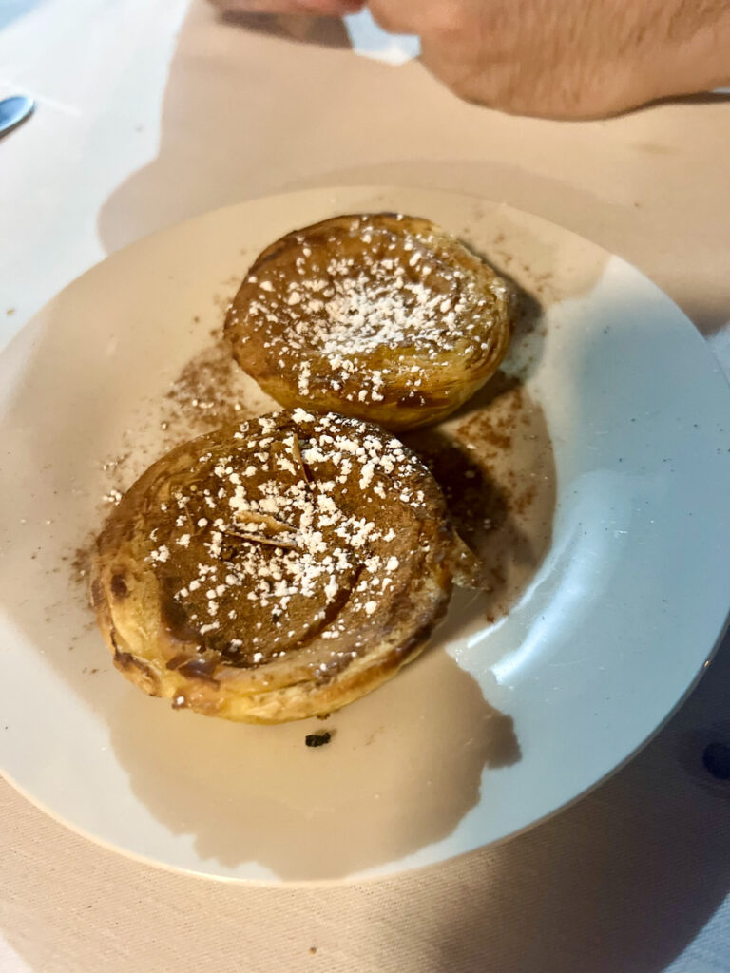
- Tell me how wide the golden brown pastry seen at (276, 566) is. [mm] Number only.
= 80
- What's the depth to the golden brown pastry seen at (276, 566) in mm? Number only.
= 201
